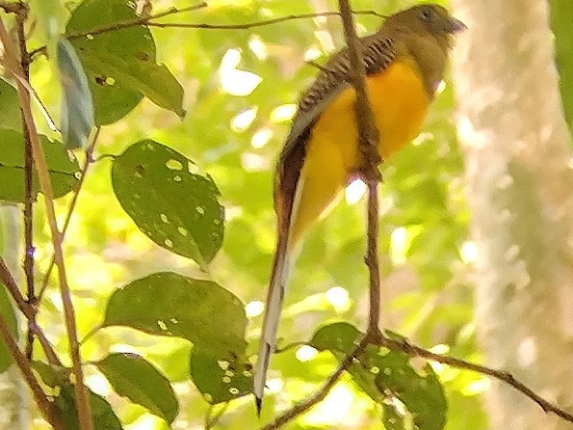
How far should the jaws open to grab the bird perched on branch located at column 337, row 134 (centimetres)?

about 6.4 cm

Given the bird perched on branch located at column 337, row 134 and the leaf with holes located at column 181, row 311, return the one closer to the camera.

the leaf with holes

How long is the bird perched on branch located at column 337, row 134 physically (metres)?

about 0.276 m

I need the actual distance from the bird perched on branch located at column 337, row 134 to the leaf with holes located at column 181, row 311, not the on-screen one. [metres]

about 0.235 m

